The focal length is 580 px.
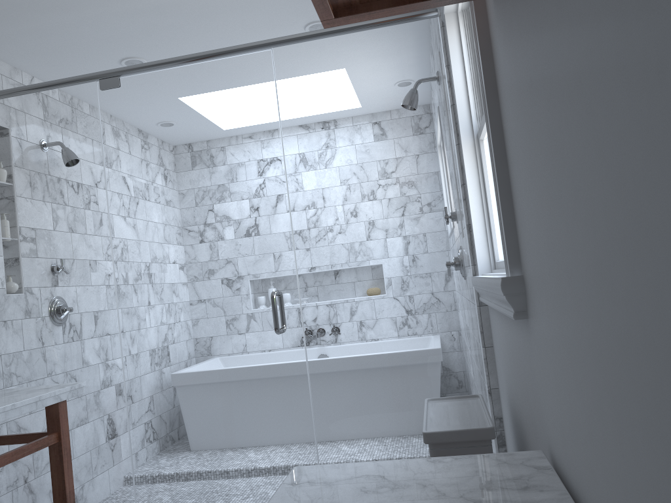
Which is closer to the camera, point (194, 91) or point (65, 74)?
point (65, 74)

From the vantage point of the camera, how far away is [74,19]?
2743mm

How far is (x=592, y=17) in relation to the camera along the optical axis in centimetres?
59

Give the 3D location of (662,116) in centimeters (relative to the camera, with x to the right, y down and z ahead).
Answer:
(25, -11, 45)

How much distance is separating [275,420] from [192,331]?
5.69 feet

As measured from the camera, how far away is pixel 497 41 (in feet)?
3.99

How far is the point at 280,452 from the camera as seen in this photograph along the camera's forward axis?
16.6 ft

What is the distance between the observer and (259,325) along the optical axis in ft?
20.9

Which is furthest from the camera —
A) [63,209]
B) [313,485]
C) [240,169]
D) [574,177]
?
[240,169]

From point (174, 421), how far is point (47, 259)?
6.59 ft

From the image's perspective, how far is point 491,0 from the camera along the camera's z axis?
1.22 m

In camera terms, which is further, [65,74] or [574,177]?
[65,74]

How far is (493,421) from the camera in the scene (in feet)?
7.40

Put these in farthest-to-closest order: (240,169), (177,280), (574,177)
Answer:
(240,169) > (177,280) > (574,177)

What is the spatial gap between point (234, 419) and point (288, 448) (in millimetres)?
594

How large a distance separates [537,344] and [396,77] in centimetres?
640

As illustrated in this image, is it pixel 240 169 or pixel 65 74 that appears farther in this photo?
pixel 240 169

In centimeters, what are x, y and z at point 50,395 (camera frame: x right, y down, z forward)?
(-110, 56, 225)

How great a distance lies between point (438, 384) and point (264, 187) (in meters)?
3.20

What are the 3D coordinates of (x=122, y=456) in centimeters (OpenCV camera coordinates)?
(-191, 184, 519)

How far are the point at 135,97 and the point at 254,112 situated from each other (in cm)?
145

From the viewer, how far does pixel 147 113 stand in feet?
23.0

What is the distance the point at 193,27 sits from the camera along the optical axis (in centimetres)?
296
